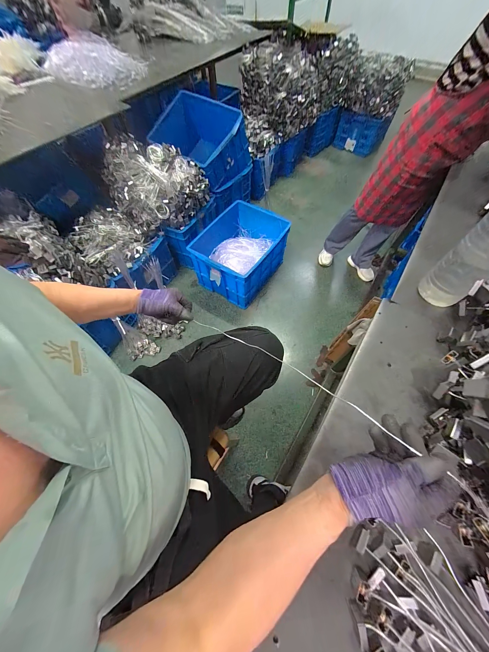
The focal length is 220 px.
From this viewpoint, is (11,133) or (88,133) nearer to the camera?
(11,133)

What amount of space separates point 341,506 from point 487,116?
125.9 cm

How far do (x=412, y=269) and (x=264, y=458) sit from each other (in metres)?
0.99

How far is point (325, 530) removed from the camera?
0.24 metres

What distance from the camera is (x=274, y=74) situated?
156.1 cm

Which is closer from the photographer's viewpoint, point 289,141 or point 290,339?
point 290,339

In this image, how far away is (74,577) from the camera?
6.37 inches

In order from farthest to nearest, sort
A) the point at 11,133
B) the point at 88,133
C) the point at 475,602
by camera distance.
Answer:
the point at 88,133 → the point at 11,133 → the point at 475,602

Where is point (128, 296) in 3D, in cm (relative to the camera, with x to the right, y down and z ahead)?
(-24.6, -6.3, 47.2)

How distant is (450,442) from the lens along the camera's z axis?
1.301ft

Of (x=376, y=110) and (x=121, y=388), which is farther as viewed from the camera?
(x=376, y=110)

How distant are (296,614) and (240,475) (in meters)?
0.72

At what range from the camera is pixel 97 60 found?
133.6cm

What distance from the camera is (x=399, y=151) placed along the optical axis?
3.072 ft

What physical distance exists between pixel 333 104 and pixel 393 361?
251.9cm

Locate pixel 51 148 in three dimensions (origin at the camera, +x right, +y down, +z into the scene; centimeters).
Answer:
(-114.2, -105.1, 131.9)

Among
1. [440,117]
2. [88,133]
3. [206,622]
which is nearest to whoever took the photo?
[206,622]

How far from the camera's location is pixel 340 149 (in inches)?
87.37

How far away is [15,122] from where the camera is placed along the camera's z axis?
1022 millimetres

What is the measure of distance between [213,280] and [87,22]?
2.07m

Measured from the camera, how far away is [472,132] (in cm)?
80.2

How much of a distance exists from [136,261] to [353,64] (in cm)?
242.9

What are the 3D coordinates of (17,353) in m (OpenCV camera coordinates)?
(-0.185, 0.023, 0.181)
